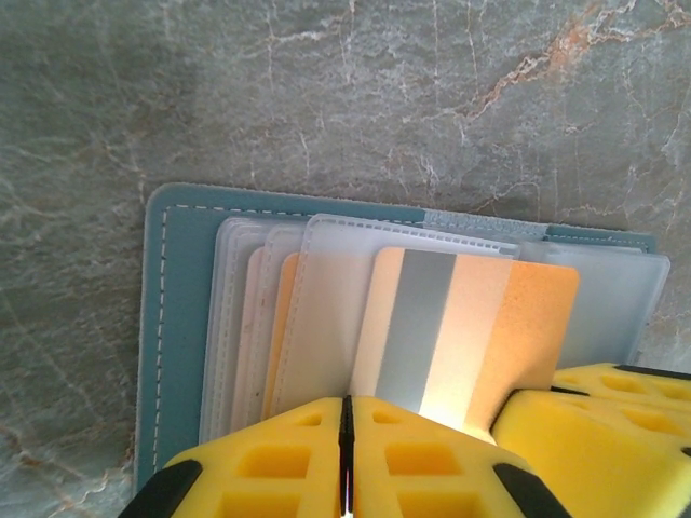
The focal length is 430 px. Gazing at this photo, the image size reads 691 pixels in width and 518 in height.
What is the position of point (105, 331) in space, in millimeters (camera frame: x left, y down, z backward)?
(42, 13, -76)

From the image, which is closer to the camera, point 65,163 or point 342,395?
point 65,163

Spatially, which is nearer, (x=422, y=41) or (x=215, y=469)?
(x=215, y=469)

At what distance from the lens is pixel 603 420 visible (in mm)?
91

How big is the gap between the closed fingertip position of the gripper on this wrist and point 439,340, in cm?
2.7

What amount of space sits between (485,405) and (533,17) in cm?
9.5

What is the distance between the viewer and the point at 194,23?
0.068 meters

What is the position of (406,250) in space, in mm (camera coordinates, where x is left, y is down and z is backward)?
(-14, -2, -87)

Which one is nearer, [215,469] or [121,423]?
[215,469]

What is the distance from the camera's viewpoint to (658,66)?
4.94 inches

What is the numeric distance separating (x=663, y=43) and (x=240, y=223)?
13.5cm

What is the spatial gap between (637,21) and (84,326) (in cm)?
15.4

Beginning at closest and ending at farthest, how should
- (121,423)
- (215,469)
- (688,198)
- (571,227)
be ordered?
(215,469) → (121,423) → (571,227) → (688,198)

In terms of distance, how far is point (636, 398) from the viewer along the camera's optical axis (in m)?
0.104

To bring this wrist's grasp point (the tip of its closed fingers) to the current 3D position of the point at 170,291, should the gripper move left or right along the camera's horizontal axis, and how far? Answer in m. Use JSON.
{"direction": "left", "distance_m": 0.032}

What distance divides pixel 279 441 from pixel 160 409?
2.9 centimetres

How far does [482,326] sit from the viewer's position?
3.91 inches

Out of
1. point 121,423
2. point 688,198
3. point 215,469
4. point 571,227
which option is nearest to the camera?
point 215,469

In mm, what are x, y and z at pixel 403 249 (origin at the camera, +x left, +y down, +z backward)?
(-13, -2, -87)

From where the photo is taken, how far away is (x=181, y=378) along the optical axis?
8.3cm

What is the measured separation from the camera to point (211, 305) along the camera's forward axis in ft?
0.264

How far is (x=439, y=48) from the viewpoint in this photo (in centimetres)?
9.0

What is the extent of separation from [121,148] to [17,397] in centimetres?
4.6

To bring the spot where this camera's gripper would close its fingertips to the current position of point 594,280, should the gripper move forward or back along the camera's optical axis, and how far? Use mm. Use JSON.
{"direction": "forward", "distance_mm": 32}

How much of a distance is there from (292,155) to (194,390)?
5.0cm

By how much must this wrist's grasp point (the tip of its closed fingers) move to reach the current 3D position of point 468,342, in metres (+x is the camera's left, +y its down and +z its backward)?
(-0.029, -0.015, -0.006)

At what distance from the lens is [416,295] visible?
0.090 meters
